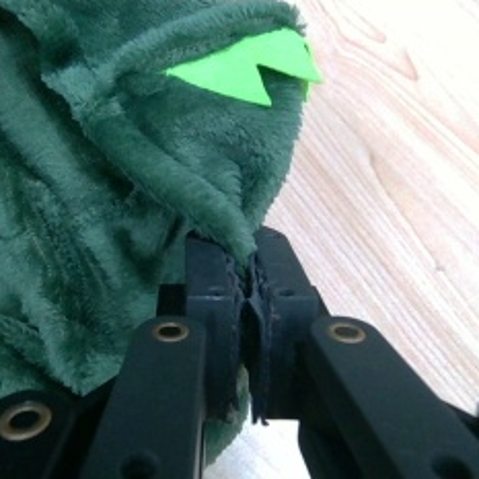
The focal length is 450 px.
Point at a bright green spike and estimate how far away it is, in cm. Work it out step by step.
Location: (223, 72)
Opposite edges: (232, 46), (255, 103)
Span in pixels = sqrt((255 - 232)^2 + (103 - 46)^2) = 61 px
True span ≈ 1.3 cm
Distance = focal length * true span / span in pixels = 450 * 1.3 / 61 = 9.6 cm
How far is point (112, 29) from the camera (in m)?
0.096
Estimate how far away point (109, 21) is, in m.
0.097
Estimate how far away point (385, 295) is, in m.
0.187
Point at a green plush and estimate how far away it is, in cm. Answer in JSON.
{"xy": [11, 165], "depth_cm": 11.2}
